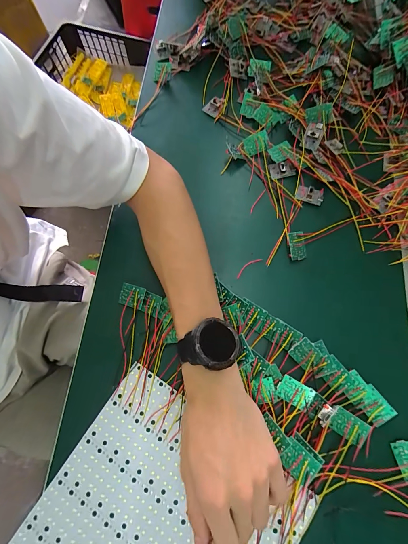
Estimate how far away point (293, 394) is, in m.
0.284
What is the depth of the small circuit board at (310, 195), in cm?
37.5
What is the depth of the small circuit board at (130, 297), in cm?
33.3
